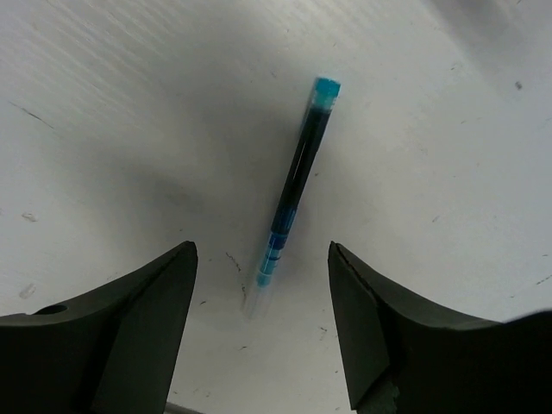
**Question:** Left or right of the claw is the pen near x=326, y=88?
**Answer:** right

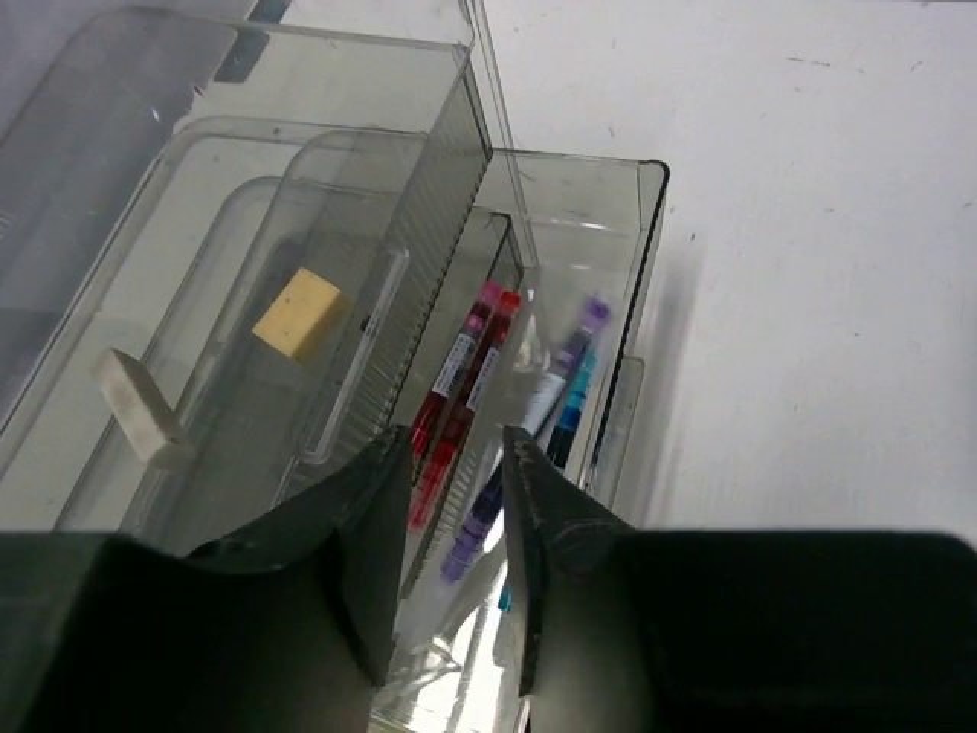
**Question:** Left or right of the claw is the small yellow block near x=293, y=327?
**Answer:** left

